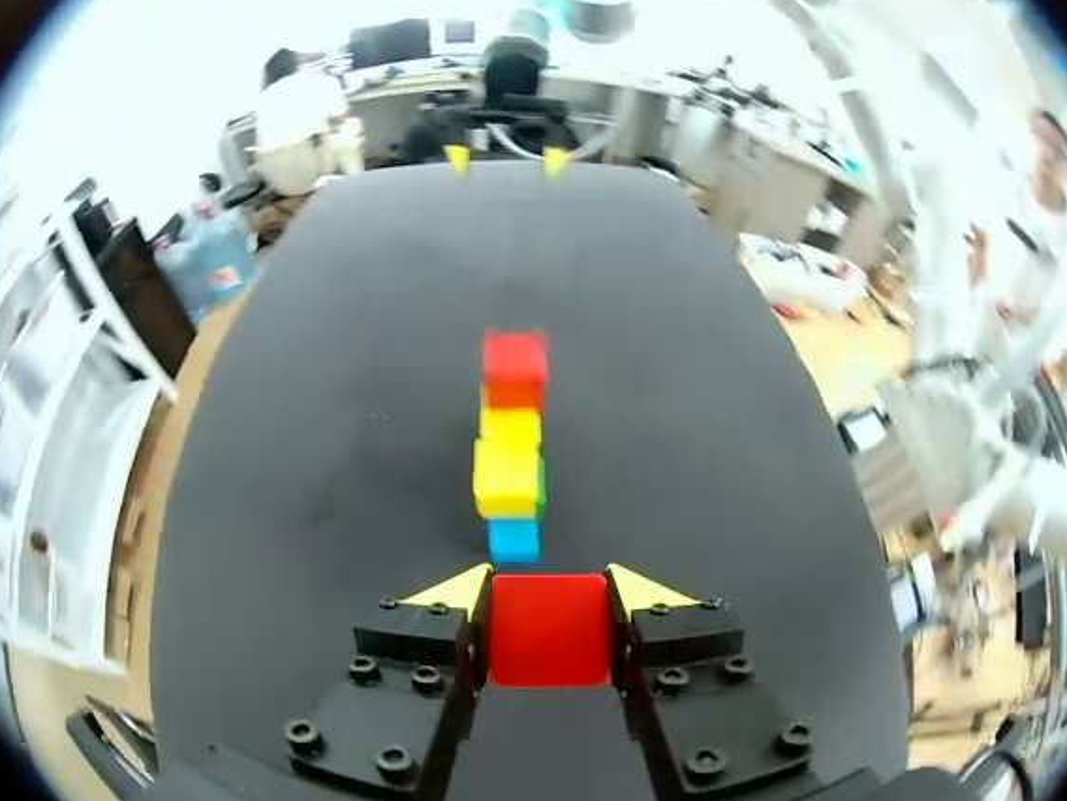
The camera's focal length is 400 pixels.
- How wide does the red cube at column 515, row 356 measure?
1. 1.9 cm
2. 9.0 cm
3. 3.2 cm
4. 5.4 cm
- 3
